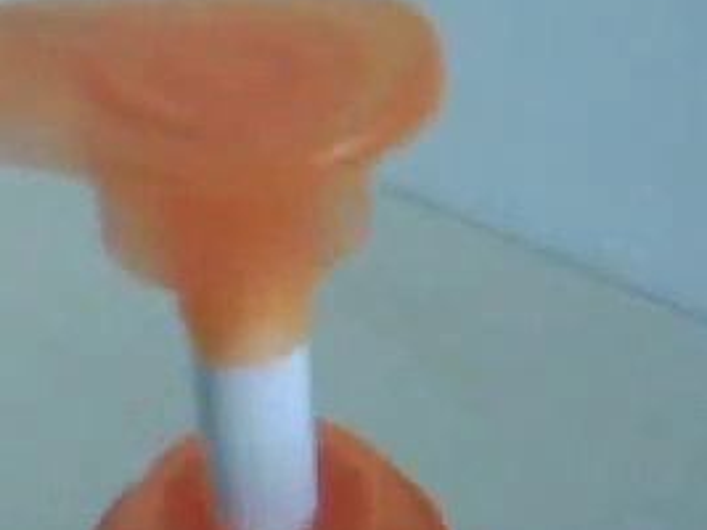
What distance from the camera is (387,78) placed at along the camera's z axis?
59.1 cm

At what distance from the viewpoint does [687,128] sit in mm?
524

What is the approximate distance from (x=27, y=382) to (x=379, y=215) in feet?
0.620

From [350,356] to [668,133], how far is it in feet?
0.516

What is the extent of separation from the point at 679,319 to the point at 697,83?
0.100 meters

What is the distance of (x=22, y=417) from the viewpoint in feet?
1.634

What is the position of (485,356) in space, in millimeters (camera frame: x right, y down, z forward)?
(53, 37, 527)

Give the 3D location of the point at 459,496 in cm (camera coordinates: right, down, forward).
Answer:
(3.7, 8.1, 45.9)

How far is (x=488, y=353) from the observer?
52.9cm

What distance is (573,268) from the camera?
0.582 meters

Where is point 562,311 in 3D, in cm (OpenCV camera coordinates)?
(8.8, 1.9, 55.3)

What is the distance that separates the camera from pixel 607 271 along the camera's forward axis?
58.0 centimetres

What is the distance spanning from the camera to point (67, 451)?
0.481 m

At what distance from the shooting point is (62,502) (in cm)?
46.0

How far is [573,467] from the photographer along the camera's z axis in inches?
18.61
